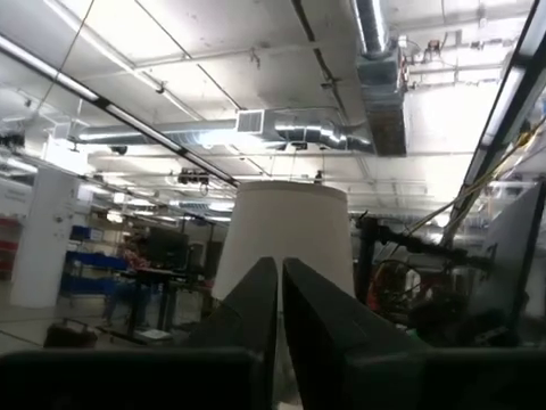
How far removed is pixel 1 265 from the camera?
17.048 feet

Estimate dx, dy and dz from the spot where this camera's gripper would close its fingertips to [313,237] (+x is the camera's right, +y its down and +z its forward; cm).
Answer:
(6.2, 3.3, 49.6)

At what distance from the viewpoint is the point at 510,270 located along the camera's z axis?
1.05m

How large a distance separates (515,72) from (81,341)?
13.251 feet

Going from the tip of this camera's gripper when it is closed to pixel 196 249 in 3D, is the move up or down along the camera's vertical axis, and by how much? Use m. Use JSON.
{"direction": "down", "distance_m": 0.628}

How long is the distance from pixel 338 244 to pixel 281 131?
3716mm

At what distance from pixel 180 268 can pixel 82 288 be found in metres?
1.84

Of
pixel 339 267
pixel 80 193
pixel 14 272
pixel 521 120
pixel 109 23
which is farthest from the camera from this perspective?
pixel 80 193

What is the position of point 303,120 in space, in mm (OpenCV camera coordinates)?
(330, -960, 4226)

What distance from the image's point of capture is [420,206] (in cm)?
610.4

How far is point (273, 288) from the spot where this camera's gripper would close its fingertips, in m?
0.03

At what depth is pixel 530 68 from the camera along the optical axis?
2.12 metres

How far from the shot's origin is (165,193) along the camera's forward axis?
232.47 inches

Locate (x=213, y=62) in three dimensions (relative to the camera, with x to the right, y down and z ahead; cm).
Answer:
(-58.9, -138.9, 355.8)

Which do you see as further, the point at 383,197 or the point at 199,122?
the point at 383,197

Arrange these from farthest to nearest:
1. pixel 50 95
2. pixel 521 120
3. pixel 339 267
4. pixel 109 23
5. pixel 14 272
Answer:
1. pixel 14 272
2. pixel 50 95
3. pixel 109 23
4. pixel 521 120
5. pixel 339 267

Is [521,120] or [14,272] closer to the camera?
[521,120]

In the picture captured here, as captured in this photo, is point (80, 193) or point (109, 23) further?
point (80, 193)

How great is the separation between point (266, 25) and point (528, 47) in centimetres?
187.1

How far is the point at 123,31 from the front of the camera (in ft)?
10.66

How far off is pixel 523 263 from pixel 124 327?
523.6 cm

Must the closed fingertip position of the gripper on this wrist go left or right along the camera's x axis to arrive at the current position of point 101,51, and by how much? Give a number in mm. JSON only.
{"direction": "left", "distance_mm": 1672}

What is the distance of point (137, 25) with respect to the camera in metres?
3.16

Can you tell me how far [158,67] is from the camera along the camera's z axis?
3673 mm

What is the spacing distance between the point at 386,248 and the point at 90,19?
10.653 feet

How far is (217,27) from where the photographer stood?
3.13 meters

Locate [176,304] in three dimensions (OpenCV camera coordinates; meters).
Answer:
(-1.461, 1.504, 5.451)
